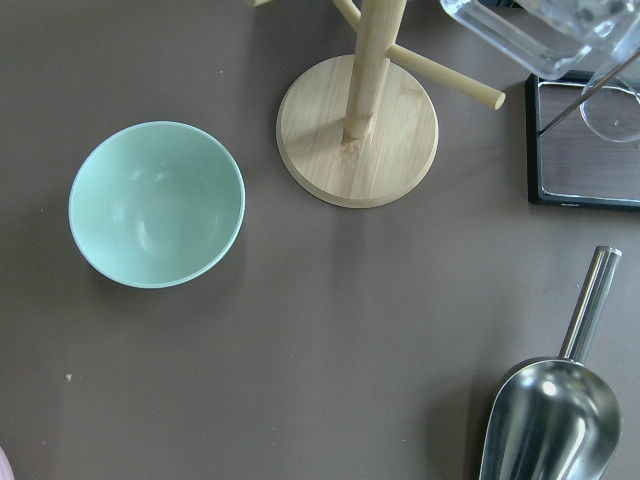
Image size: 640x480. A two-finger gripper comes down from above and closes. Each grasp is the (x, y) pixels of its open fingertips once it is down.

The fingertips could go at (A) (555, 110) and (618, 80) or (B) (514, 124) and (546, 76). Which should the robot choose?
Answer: A

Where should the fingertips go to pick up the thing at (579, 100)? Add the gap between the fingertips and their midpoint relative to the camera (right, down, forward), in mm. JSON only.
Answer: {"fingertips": [[575, 82], [600, 107]], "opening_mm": 27, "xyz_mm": [210, -113, 363]}

